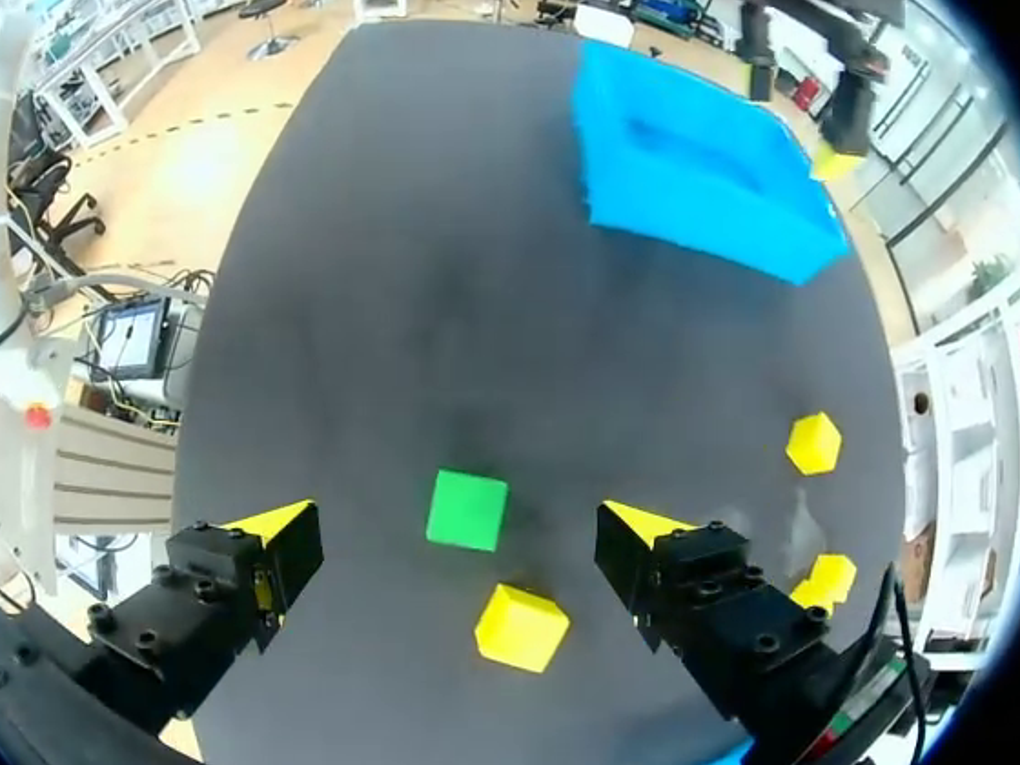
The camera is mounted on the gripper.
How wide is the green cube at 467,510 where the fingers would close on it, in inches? 1.2 inches
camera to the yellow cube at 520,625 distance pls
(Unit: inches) 5.4 inches
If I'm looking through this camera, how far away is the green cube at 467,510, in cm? 15.0 centimeters
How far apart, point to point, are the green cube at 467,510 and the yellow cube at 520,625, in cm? 5.6 centimeters
